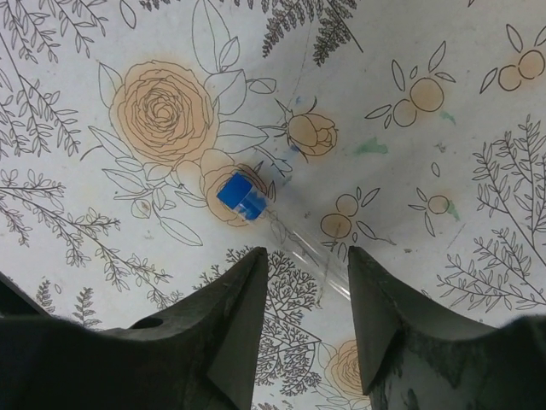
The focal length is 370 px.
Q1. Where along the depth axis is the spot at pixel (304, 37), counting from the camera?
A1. ~13 cm

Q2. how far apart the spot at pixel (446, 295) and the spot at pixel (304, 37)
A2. ~12 cm

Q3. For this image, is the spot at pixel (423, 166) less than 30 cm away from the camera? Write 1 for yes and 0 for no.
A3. 1

